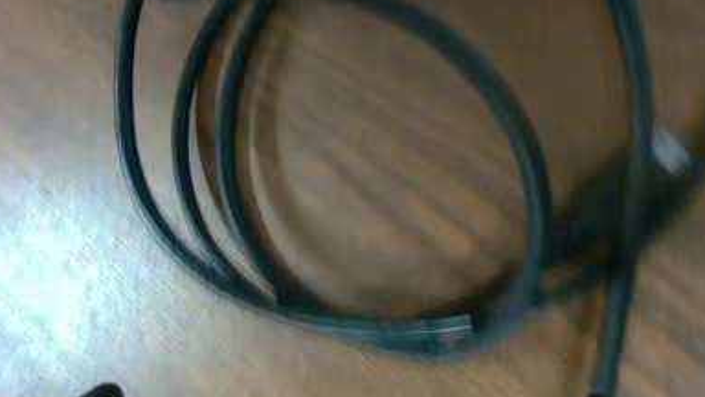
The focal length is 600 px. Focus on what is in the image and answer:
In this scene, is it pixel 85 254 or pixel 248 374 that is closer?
pixel 248 374

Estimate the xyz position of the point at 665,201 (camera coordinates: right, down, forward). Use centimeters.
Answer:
(8.2, 0.1, 15.5)

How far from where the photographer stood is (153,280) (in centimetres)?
21.1

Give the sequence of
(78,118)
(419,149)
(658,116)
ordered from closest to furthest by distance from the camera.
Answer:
(658,116), (419,149), (78,118)

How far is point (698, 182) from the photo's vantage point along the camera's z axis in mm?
153

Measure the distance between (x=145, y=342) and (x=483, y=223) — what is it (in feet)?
0.41

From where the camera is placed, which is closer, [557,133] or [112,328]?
[557,133]

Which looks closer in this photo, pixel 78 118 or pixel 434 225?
pixel 434 225

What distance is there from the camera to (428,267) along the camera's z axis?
0.18 metres

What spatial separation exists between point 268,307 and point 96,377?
0.08 m

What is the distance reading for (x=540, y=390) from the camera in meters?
0.16

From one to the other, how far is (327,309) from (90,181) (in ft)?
0.35

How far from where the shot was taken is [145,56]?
0.22 meters

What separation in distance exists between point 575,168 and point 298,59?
3.74 inches

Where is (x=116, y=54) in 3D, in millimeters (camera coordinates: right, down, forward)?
(-89, -54, 225)

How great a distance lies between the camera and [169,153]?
0.21 m

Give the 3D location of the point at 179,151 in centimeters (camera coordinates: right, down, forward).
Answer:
(-6.1, -1.6, 21.0)

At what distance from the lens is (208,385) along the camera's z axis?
0.653 feet

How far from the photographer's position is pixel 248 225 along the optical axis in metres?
0.20

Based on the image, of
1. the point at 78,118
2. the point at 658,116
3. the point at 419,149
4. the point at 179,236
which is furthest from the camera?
the point at 78,118

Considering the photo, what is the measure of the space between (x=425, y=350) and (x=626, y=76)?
0.312 feet

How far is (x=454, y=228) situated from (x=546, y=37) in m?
0.06

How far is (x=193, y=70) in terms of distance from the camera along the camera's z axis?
0.21m
